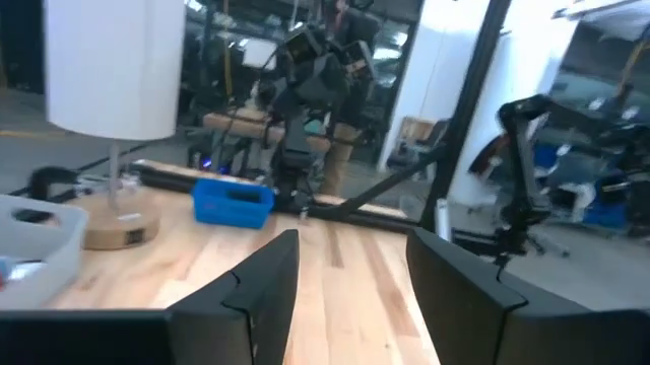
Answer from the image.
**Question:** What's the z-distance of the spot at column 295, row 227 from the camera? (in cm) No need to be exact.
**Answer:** 72 centimetres

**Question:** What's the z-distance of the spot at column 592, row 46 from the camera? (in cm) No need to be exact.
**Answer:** 401 centimetres

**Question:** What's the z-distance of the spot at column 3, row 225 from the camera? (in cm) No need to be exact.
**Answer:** 41 centimetres

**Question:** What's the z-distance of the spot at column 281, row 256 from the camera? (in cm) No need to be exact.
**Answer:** 8 centimetres

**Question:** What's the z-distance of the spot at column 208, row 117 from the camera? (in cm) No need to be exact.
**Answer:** 204 centimetres

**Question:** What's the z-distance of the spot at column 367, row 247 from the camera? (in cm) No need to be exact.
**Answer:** 71 centimetres

